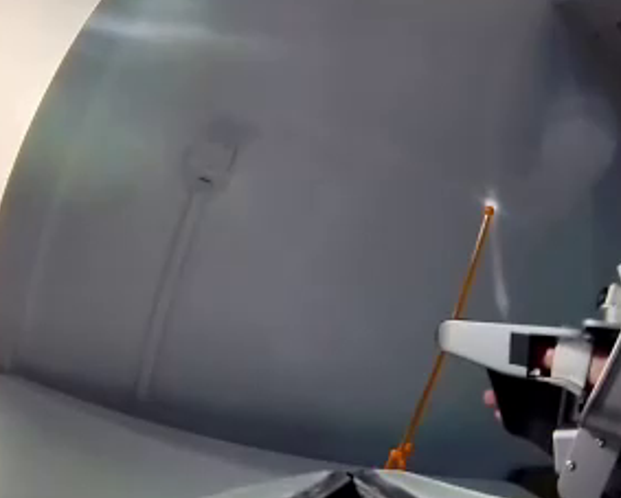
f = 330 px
Q: Farther one, pixel 457,134 or pixel 253,481?
A: Pixel 457,134
Q: What distance is there between pixel 207,53 and pixel 363,220?
A: 48.9cm
Q: Could you work out the distance between pixel 457,134 and pixel 347,229?
A: 39.6cm
Q: Can you tell how far pixel 418,334 is from the camera?
A: 72.6cm
